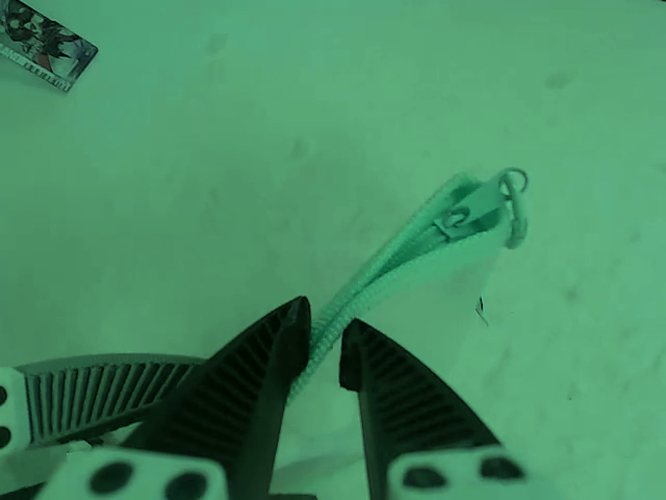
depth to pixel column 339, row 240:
29.4 cm
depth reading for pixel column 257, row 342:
11.2 cm
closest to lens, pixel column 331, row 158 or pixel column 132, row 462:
Pixel column 132, row 462
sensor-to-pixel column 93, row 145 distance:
30.3 cm
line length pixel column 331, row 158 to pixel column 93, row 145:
15.4 cm
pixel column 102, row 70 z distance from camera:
30.4 cm
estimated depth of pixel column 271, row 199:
29.8 cm
